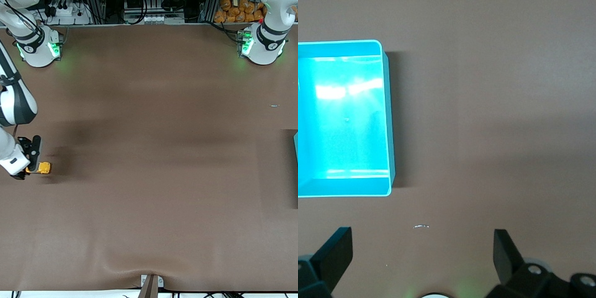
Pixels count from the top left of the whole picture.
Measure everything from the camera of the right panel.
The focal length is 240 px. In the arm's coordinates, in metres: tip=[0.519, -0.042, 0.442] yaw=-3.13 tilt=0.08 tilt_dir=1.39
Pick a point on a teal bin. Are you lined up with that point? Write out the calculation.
Teal bin: at (388, 111)
Going straight down, the gripper lands at: (437, 147)
Gap right in the image ≈ -0.105 m
Gap up in the image ≈ 0.089 m
Image right, in the arm's axes = (cos(yaw), sin(yaw)) = (cos(-3.13), sin(-3.13)) = (-1.000, -0.012)
Image up, in the arm's axes = (-sin(yaw), cos(yaw)) = (0.012, -1.000)
Move = gap right × image right + gap up × image up = -0.105 × (-1.000, -0.012) + 0.089 × (0.012, -1.000) = (0.106, -0.088) m
New position = tip + move = (0.519, -0.042) + (0.106, -0.088) = (0.625, -0.130) m
Length of the move = √(0.106² + (-0.088)²) = 0.138 m
Lined up (within 0.02 m)? 0.138 ≥ 0.02, so no
